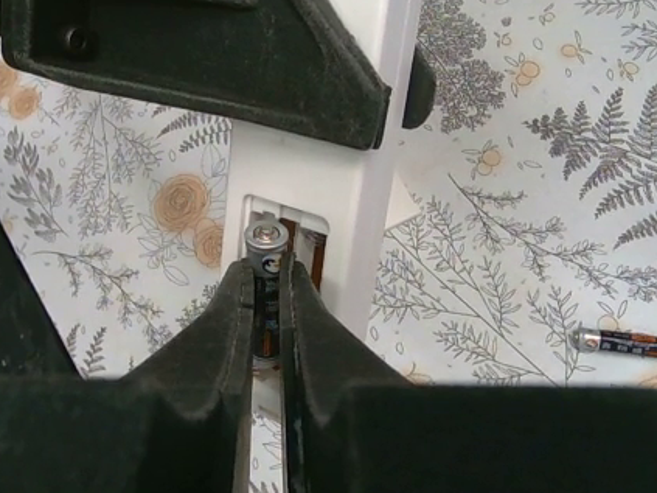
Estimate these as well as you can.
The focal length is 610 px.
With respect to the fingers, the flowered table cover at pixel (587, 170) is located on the right.
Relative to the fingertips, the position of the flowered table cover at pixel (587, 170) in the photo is higher.
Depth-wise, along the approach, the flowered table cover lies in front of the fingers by 5.4 inches.
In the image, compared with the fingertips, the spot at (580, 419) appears lower.
